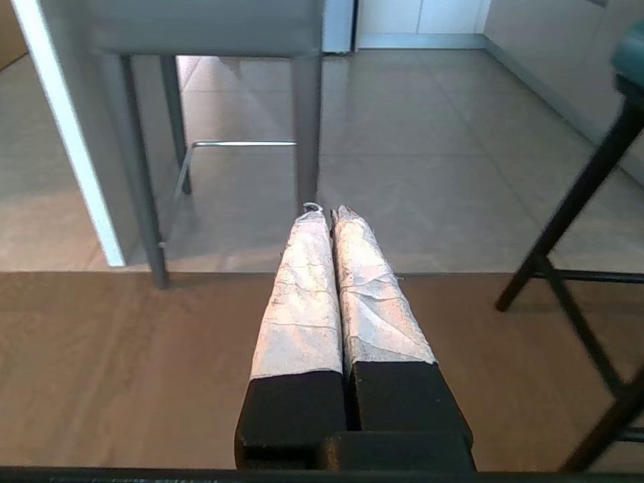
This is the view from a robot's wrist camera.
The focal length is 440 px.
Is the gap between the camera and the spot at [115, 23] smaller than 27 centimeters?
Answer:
No
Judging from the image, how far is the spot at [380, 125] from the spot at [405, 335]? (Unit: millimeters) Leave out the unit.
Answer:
1751
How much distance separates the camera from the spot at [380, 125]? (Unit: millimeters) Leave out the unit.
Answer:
1759
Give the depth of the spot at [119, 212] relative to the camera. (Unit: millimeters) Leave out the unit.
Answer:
1012
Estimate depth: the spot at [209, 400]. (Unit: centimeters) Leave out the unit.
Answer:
80.3
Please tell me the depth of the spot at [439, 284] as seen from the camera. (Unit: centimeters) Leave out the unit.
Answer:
107.2
